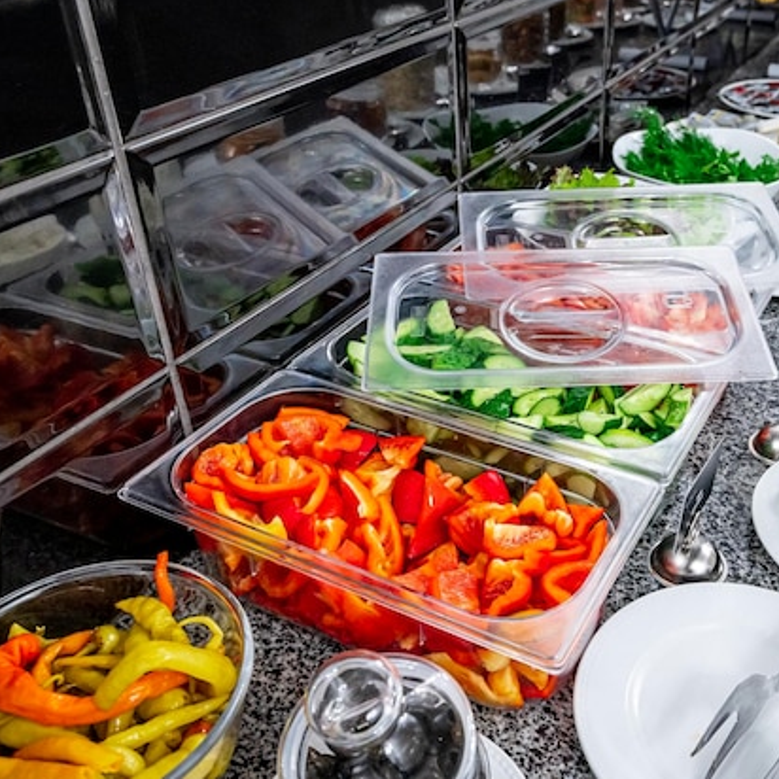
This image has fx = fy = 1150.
Based on the photo, the length of the clear plastic lid at (560, 320) is estimated at 28.7 cm.
From where the picture was taken, the clear plastic lid at (560, 320) is about 86.5 cm away.
